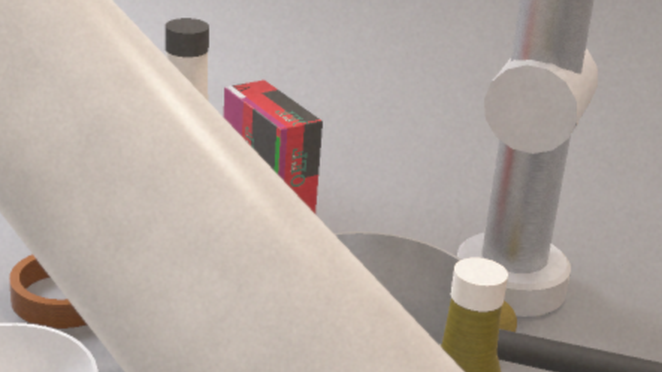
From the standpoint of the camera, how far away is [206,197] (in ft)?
0.789

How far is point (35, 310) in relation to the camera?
3.300 feet

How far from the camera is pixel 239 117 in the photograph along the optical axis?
3.378 ft

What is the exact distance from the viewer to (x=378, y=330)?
0.756 ft

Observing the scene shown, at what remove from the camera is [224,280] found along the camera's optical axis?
231 millimetres

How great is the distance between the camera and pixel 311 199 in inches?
40.35

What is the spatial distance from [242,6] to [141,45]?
4.946 ft

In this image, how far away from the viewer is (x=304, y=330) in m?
0.226

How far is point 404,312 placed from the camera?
243 mm

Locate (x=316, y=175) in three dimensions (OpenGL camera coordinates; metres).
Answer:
(-0.013, 0.009, -1.016)

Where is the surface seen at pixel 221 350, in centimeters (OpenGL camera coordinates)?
(-2.0, -3.1, -22.8)

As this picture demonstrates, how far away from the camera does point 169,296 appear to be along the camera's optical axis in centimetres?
23.3

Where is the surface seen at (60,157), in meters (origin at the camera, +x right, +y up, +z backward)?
(-0.056, 0.006, -0.249)
